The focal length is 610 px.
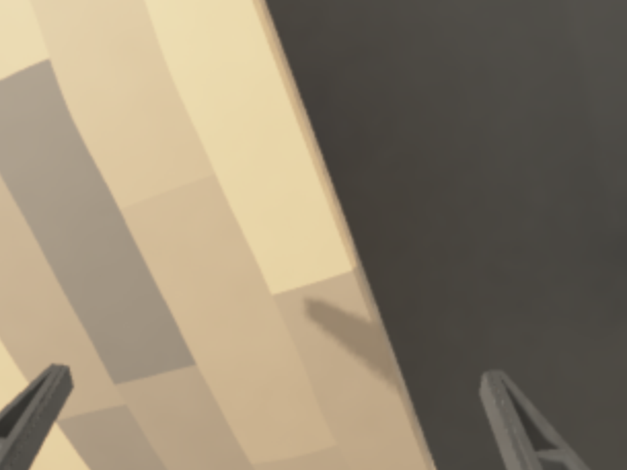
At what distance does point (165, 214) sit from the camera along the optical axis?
0.713 ft

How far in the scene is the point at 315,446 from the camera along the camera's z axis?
26.4cm

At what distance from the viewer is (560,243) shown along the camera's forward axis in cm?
128.5

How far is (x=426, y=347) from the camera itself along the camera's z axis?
4.544ft

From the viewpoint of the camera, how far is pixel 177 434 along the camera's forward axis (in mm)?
261

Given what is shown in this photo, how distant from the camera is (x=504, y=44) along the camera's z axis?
1106mm

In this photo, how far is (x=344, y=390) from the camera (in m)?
0.252
